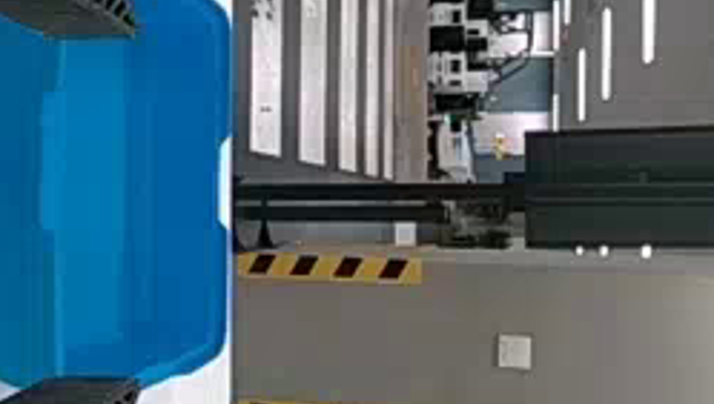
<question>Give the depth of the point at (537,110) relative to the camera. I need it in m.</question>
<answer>7.96 meters</answer>
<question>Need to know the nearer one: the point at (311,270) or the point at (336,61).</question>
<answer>the point at (311,270)</answer>
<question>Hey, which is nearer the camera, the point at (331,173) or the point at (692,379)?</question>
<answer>the point at (692,379)</answer>
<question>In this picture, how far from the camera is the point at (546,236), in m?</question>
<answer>1.80 meters</answer>
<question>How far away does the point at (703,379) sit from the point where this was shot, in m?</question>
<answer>2.30 meters</answer>
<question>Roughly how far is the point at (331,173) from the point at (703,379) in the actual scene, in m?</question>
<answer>2.61 meters</answer>
